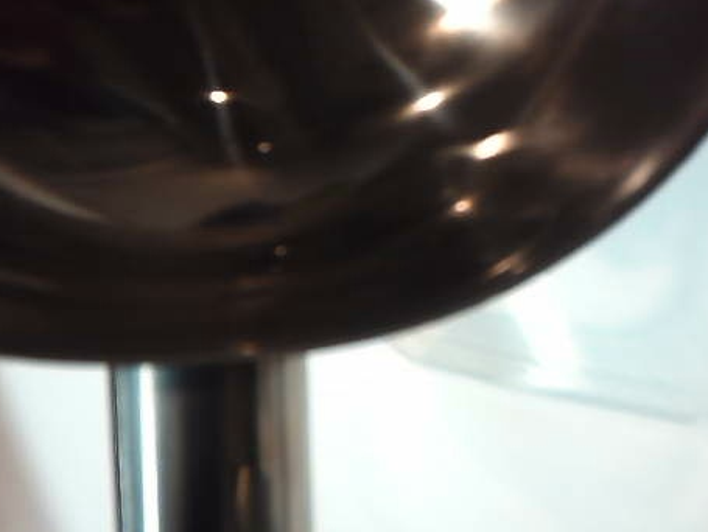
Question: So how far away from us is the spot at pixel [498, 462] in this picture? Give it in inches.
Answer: approx. 9.7 in

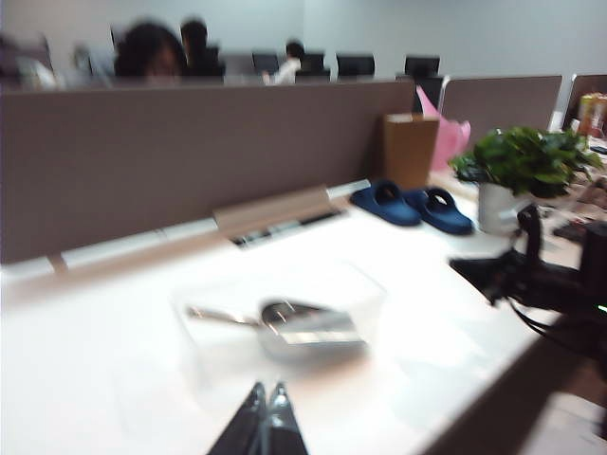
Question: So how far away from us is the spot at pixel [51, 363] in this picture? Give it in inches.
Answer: approx. 22.4 in

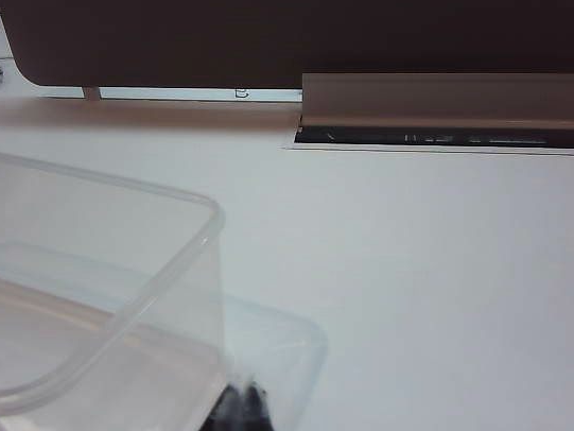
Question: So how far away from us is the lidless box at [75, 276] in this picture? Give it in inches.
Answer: approx. 14.3 in

